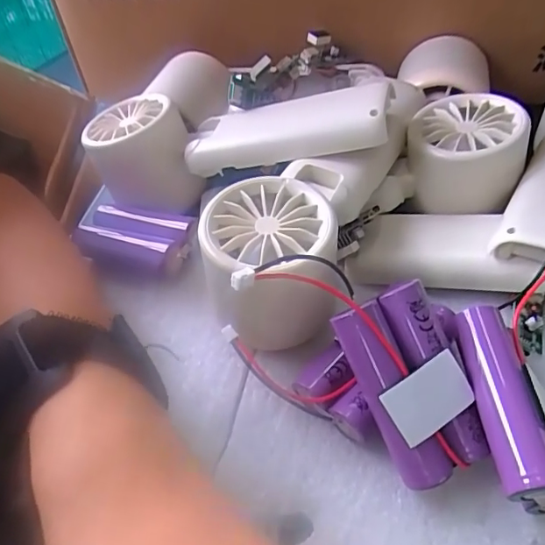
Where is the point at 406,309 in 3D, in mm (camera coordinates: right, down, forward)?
(47, 13, 181)

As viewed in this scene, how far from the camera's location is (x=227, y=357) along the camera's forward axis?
22.6 centimetres

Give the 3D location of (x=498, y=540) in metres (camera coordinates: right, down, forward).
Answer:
(0.076, 0.091, 0.172)

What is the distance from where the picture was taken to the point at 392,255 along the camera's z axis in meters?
0.24

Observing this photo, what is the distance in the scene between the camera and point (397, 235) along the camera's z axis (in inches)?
9.95

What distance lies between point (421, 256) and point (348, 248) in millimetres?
34

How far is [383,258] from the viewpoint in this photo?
24.6 centimetres

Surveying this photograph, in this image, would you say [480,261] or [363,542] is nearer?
[363,542]

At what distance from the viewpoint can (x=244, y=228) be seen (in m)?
0.20

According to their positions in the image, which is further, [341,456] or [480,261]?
[480,261]

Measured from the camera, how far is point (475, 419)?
178mm

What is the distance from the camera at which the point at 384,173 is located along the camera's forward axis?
254 millimetres

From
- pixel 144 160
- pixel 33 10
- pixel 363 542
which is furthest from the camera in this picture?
pixel 33 10

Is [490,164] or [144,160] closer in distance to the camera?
[490,164]

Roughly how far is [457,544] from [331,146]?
0.543 feet

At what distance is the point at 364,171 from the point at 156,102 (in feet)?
0.41

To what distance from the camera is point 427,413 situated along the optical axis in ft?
0.57

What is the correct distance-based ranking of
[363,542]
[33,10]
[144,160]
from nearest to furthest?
[363,542] < [144,160] < [33,10]

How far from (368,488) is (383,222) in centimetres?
13.0

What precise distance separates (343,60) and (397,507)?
0.27m

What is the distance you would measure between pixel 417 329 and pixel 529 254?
7.5cm

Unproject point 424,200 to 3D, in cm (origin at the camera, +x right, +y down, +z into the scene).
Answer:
(7.8, -3.7, 26.9)

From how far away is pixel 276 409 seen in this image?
8.20 inches
